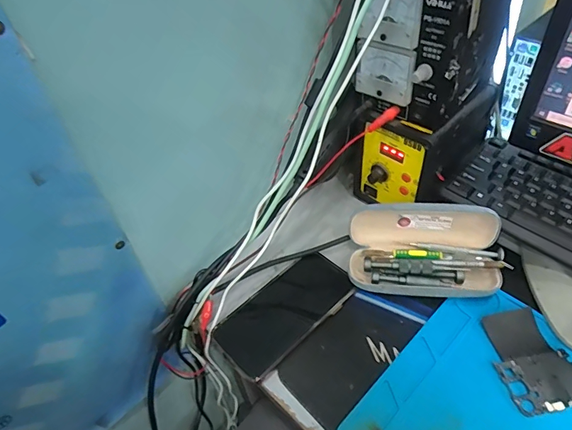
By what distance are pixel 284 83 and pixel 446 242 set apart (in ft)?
0.854

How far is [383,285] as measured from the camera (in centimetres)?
44.7

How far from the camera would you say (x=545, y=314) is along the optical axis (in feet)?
1.372

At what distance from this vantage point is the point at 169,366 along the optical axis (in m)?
0.516

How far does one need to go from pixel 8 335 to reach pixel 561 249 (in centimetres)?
52.6

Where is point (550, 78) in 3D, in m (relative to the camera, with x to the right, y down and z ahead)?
(0.265, -0.137, 0.410)

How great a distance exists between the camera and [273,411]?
1.987 ft

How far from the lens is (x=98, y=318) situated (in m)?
0.410

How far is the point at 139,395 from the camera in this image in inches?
20.25

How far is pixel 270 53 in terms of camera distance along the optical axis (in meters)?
0.436

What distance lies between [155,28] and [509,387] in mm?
434

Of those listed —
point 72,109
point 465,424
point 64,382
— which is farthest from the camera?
point 64,382

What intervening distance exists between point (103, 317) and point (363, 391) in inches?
10.39

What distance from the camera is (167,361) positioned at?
20.95 inches

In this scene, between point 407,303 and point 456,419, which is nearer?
point 456,419

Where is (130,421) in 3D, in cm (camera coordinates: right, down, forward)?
(-19.6, 26.0, 52.8)

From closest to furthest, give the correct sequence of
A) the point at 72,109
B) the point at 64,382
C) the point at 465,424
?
the point at 72,109, the point at 465,424, the point at 64,382

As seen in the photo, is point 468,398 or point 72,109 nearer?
point 72,109

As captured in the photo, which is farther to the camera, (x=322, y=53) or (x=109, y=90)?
(x=322, y=53)

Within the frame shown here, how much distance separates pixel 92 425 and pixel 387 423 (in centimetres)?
33.5

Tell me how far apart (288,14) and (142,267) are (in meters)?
0.302

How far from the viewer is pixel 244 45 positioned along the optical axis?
1.353 feet

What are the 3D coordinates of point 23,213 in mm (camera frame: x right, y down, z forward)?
(-195, -1, 307)
